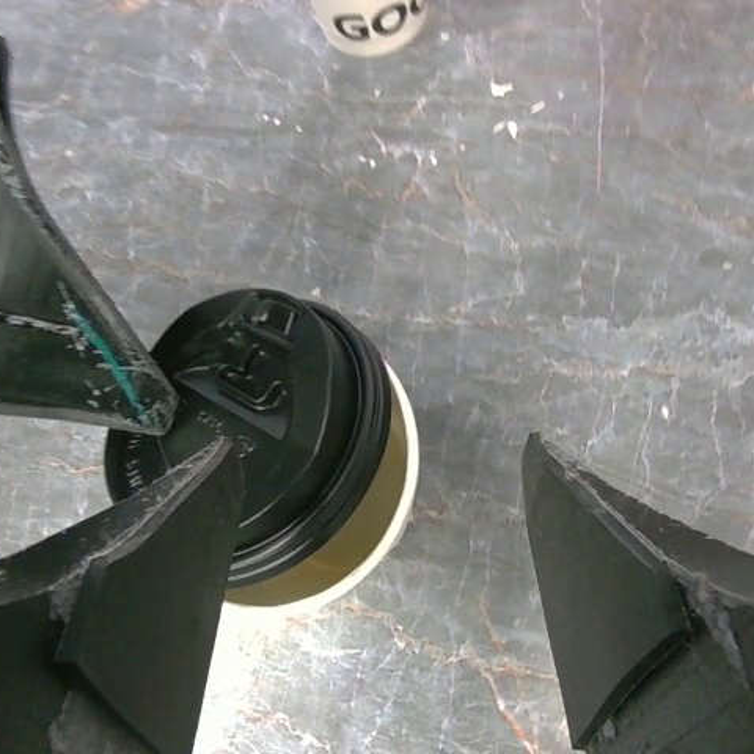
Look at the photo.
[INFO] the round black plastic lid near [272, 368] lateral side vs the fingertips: Left.
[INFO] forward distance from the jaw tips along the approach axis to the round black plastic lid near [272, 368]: 4.2cm.
